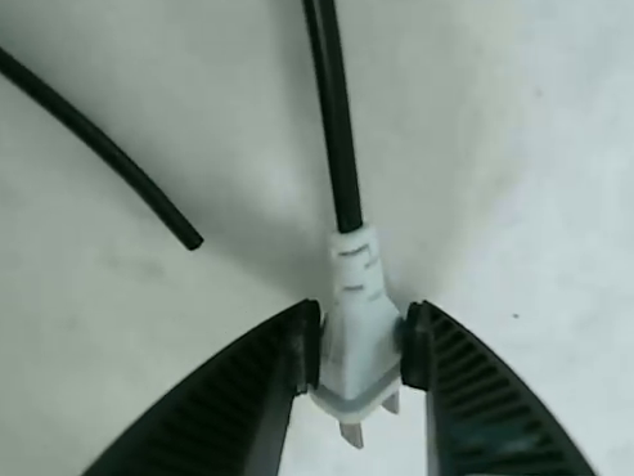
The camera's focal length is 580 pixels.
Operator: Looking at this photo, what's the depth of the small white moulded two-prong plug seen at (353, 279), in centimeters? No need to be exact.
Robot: It's roughly 11cm from the lens.
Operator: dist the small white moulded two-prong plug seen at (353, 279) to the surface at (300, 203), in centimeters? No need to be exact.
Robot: About 2cm.
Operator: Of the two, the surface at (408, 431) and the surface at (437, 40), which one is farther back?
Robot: The surface at (408, 431), by depth.
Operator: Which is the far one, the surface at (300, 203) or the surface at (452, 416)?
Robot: The surface at (300, 203) is deeper.
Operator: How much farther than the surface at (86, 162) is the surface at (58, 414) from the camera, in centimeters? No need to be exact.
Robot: Approximately 5cm.
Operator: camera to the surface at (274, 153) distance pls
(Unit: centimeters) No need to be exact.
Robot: The camera is 11cm from the surface at (274, 153).
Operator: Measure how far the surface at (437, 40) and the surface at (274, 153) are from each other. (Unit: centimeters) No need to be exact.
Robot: Estimated: 4cm.
